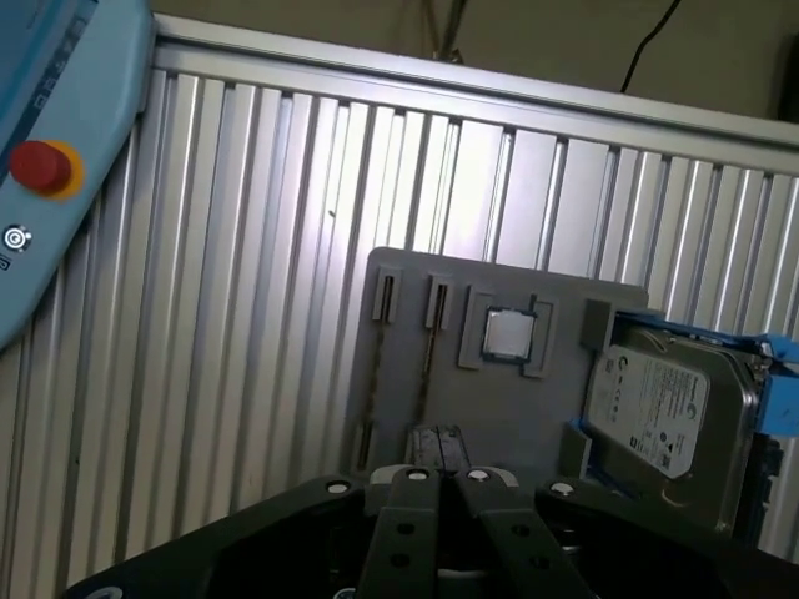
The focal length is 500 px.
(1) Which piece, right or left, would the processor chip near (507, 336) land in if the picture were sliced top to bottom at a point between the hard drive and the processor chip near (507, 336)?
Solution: left
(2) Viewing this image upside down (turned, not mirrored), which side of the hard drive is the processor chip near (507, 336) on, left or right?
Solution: right
